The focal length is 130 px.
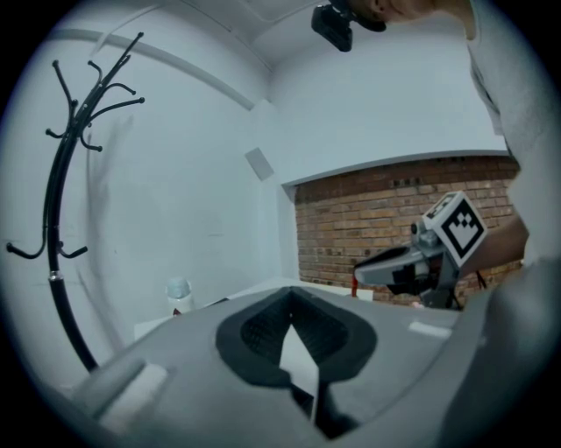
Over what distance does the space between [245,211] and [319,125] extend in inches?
30.01

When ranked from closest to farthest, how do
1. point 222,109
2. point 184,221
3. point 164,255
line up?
1. point 164,255
2. point 184,221
3. point 222,109

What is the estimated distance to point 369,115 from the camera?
588 millimetres

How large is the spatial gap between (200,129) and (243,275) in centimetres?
89.9

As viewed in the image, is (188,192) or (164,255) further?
(188,192)

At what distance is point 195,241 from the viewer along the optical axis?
1.841ft

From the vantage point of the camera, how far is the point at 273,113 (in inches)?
36.17

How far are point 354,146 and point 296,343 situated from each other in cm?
94.0

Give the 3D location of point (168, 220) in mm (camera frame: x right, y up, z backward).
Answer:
(-508, 7, -468)

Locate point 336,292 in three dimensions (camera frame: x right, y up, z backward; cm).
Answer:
(24.1, -33.7, -55.9)

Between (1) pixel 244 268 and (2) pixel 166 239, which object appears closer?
(2) pixel 166 239

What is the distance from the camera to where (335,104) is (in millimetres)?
700

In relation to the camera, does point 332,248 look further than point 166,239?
Yes

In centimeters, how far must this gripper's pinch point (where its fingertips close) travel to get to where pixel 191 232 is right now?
63.0

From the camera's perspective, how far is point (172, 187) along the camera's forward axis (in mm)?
484

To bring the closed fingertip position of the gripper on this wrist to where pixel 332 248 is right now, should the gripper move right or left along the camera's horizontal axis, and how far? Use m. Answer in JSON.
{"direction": "right", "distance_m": 0.309}

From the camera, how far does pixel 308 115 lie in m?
0.81

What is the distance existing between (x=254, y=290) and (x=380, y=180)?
0.96 m

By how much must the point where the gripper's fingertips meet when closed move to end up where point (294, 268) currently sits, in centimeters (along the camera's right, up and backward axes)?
(6.6, -29.7, -84.8)

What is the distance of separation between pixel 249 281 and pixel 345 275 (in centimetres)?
62.2

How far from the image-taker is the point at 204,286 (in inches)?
22.04

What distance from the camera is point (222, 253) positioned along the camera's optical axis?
0.67 m

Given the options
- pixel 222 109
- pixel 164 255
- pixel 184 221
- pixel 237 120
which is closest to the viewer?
pixel 164 255

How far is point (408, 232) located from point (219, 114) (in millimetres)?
1382

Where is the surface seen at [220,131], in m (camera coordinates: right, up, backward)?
(-0.413, 0.577, -0.698)

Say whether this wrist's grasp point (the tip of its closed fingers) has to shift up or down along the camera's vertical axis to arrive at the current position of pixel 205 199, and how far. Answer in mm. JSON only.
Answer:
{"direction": "up", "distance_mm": 171}

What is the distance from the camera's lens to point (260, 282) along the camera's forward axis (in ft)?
2.79
